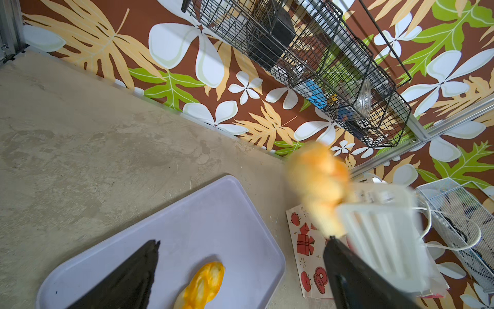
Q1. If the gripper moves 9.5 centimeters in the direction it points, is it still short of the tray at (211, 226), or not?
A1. Yes.

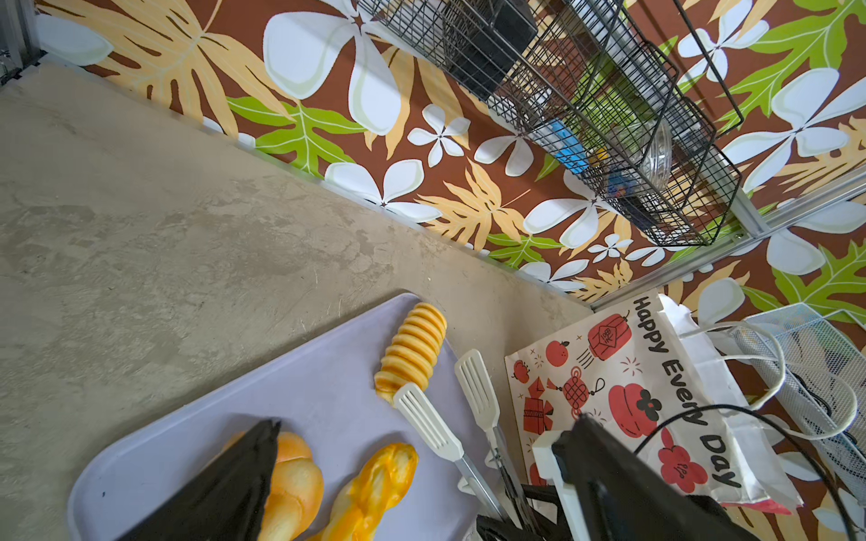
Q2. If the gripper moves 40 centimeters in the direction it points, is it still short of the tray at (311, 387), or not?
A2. No.

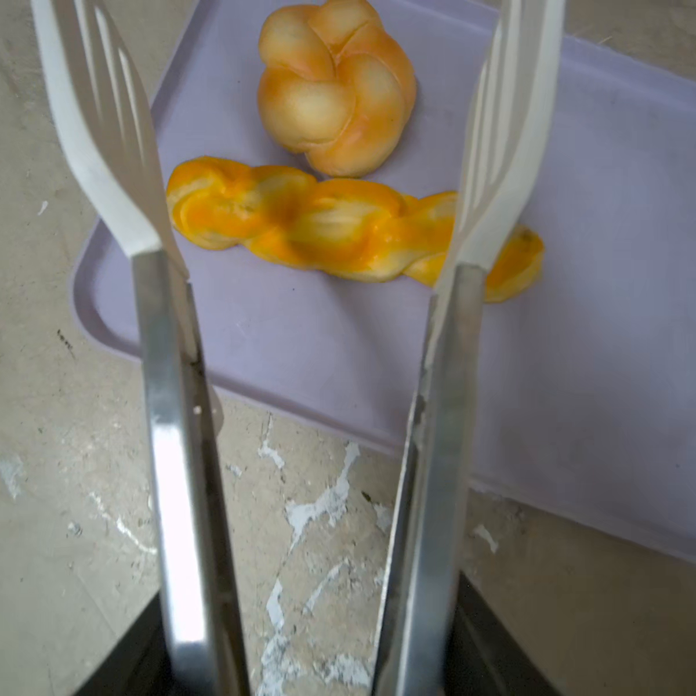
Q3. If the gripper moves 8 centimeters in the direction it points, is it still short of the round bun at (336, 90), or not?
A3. Yes.

